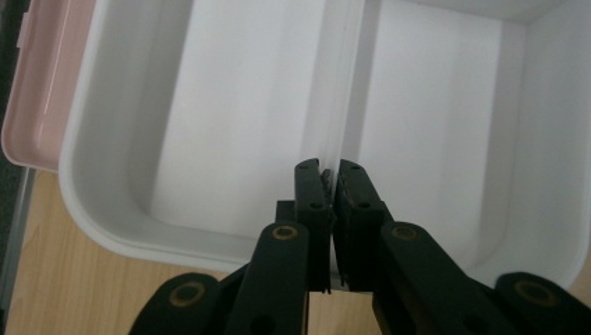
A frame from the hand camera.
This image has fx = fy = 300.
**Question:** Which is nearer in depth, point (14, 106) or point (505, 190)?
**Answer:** Point (505, 190).

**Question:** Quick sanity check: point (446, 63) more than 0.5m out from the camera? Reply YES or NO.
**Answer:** NO.

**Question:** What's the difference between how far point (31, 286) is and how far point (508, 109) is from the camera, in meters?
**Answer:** Around 0.142m.

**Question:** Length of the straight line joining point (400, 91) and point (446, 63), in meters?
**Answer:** Around 0.037m.

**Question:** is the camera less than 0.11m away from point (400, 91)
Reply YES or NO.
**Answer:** NO.

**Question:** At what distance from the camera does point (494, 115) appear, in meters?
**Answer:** Around 0.202m.

